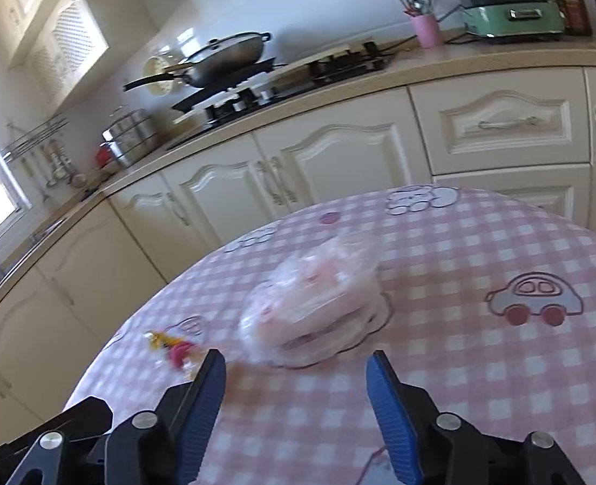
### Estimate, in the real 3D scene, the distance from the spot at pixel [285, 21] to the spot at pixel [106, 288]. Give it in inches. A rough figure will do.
My estimate is 51 inches.

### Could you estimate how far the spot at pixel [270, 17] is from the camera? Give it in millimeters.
Maybe 1102 millimeters.

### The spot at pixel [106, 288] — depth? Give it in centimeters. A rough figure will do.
120 centimeters or so.

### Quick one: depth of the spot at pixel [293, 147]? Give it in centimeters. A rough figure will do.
Around 81 centimeters.

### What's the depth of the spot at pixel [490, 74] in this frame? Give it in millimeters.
Somewhere near 525 millimeters.

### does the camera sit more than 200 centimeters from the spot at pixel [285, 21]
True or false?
false

